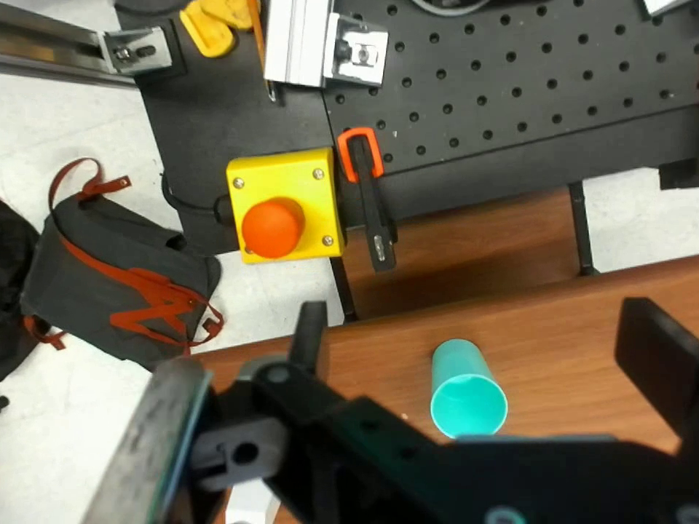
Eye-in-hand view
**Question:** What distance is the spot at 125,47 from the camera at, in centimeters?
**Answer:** 40.8 centimeters

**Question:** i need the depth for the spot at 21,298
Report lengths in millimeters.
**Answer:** 1252 millimeters

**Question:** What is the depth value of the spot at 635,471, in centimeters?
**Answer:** 8.5 centimeters

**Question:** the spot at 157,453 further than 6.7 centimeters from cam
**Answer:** yes

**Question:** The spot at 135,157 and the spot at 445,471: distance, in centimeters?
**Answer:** 125.9 centimeters

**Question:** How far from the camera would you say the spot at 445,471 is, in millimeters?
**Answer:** 77 millimeters

